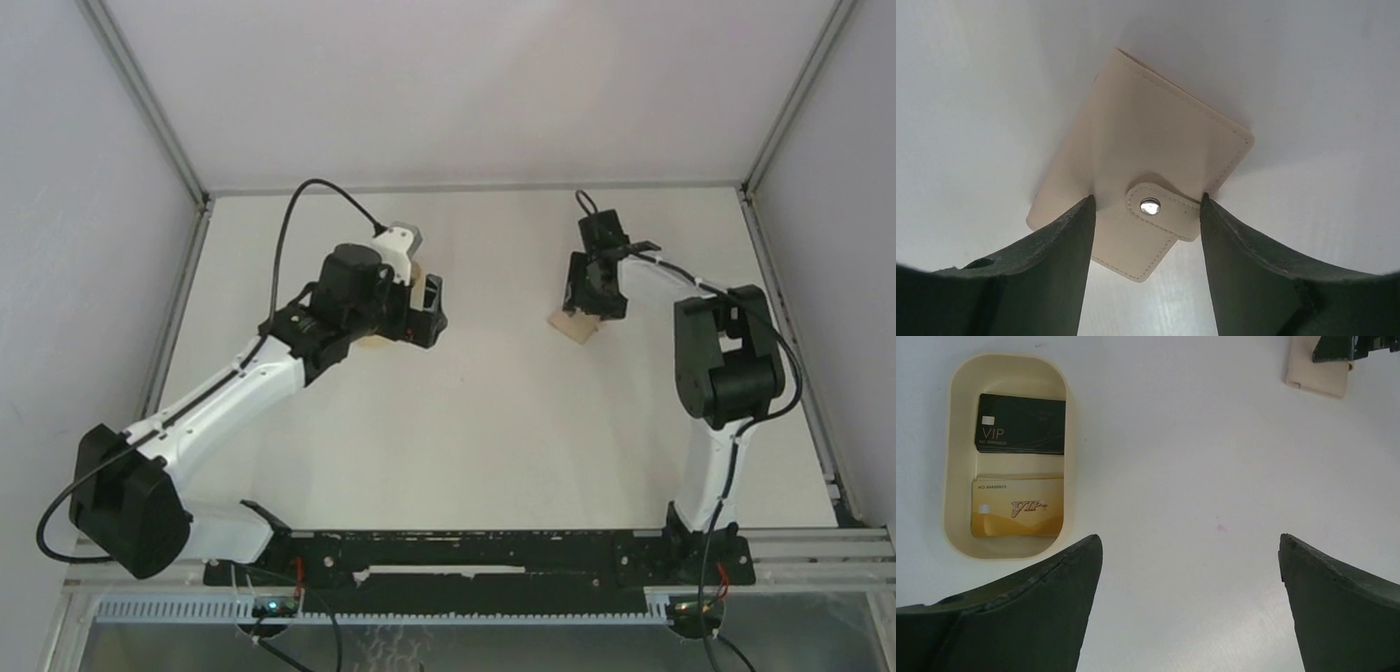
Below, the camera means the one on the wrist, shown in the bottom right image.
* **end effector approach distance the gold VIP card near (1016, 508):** 4.1 inches
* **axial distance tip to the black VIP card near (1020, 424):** 6.9 inches
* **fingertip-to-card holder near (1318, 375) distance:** 12.6 inches
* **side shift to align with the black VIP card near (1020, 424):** left: 6.8 inches
